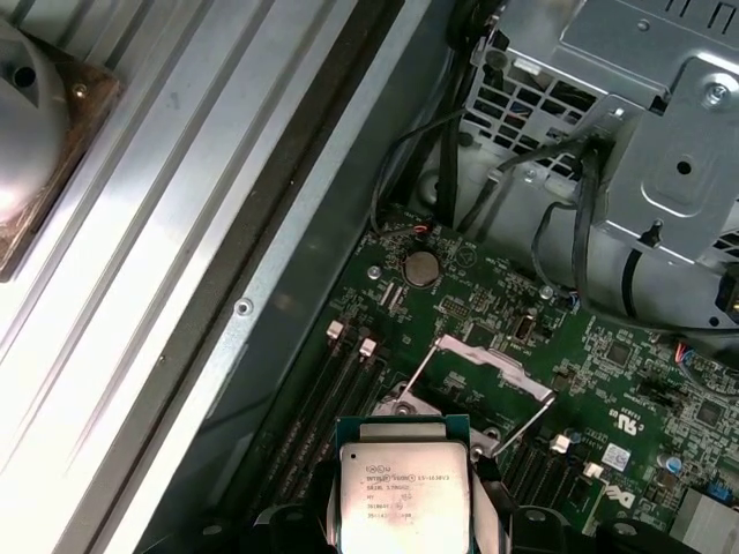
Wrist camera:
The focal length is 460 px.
Q: Tell me which of the spot at column 329, row 224 and the spot at column 517, row 334 is more distant from the lens.
A: spot at column 517, row 334
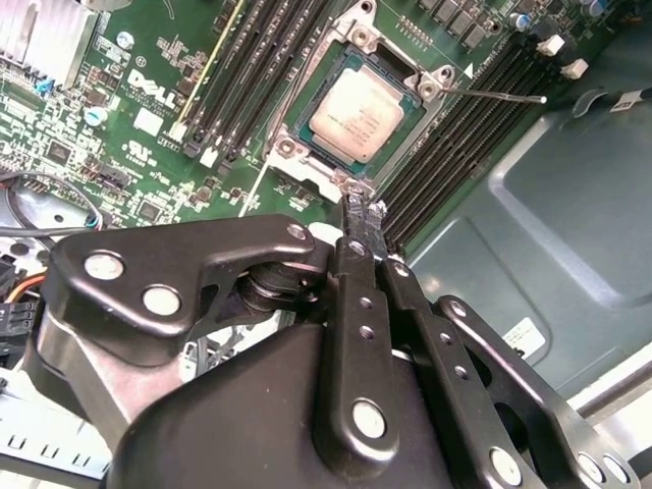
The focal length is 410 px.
Q: Tell me which of the spot at column 192, row 389 and the cpu located at column 357, row 107 is more distant from the lens.
A: cpu located at column 357, row 107
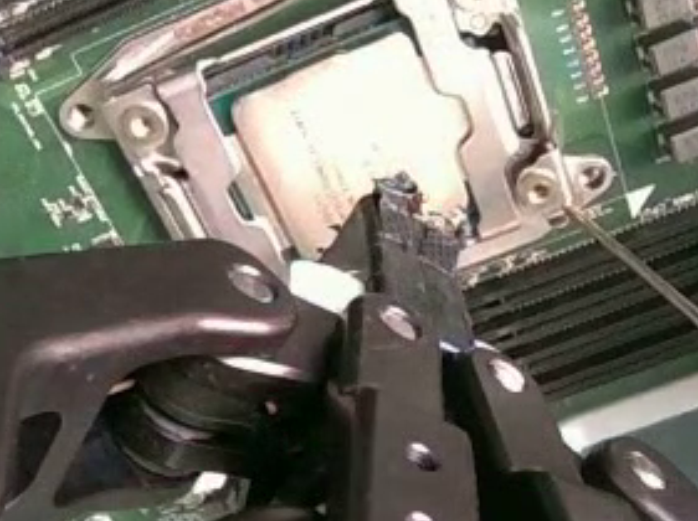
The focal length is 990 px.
Q: Tell me which of the spot at column 264, row 16 and the spot at column 353, row 150 is more distant from the lens.
A: spot at column 353, row 150
